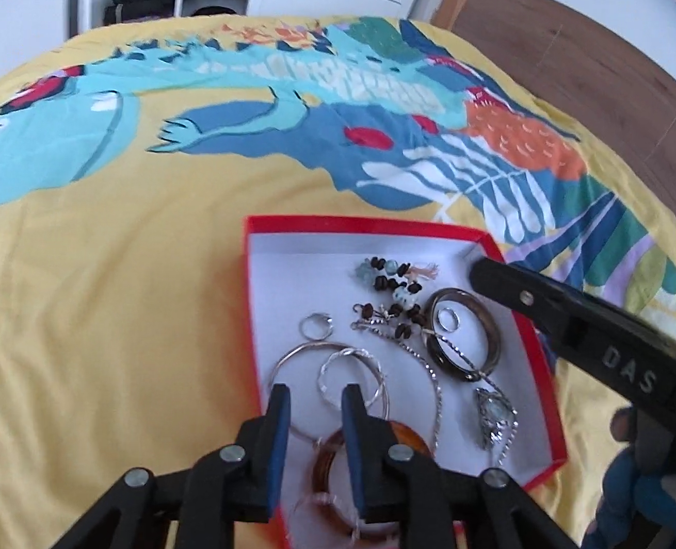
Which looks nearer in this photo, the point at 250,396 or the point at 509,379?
the point at 250,396

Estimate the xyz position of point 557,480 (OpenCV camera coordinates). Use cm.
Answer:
(18.2, 15.6, 16.7)

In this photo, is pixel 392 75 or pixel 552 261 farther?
pixel 392 75

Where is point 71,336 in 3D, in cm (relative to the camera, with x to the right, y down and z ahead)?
(-16.4, 3.3, 14.2)

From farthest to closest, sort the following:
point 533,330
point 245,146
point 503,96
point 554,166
point 503,96 → point 554,166 → point 245,146 → point 533,330

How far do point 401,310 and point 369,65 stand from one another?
2.052ft

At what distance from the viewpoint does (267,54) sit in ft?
1.61

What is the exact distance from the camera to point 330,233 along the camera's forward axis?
21.6 cm

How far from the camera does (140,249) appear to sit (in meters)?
0.19

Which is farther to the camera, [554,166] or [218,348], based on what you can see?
[554,166]

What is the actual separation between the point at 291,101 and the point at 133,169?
0.735 feet

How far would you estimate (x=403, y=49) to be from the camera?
67.4 cm

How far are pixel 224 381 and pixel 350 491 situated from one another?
94 mm

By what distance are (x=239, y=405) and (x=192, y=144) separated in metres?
0.25

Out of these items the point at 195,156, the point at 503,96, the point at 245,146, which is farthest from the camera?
the point at 503,96

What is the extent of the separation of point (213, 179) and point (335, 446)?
22.3 centimetres

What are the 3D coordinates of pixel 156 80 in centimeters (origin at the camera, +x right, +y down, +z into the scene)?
(-25.8, -29.9, 34.8)

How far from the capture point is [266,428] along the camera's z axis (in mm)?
85

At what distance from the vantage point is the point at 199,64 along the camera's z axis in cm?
40.8

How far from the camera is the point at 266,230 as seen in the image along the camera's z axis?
0.649 ft

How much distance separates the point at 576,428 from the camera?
7.85 inches

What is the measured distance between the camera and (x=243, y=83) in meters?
0.38

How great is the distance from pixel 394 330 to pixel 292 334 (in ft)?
0.23
